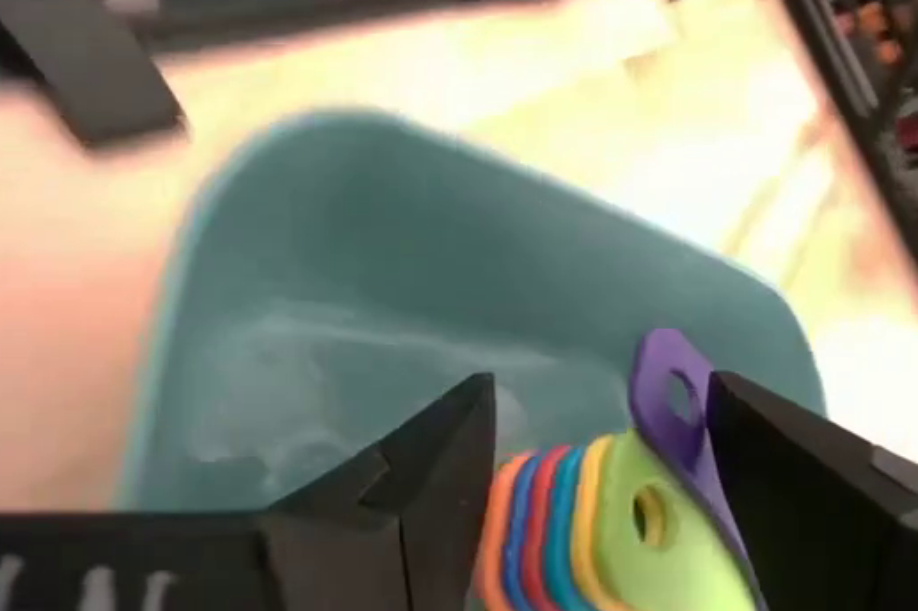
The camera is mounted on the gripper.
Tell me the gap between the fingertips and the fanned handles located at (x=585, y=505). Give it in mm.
20 mm
